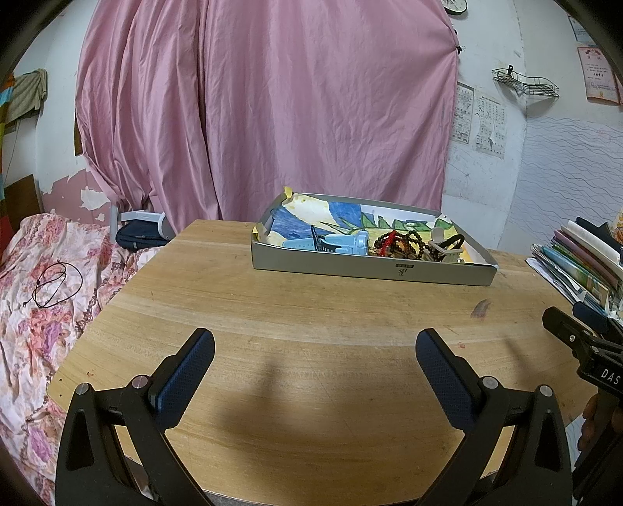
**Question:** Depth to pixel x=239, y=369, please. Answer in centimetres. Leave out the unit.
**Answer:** 17

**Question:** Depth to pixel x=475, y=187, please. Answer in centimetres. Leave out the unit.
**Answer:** 89

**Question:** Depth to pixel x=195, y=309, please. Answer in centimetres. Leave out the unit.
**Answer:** 22

